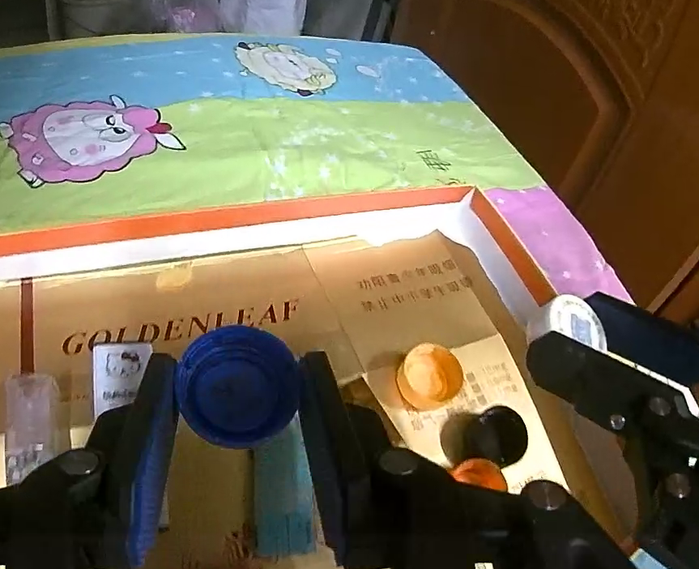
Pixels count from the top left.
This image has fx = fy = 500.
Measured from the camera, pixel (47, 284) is 21.1 centimeters away.
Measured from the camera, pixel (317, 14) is 145.4 centimeters away.
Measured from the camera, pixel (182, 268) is 24.1 centimeters away.
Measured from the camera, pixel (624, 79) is 54.4 centimeters away.
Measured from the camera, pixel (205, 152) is 31.0 centimeters away.
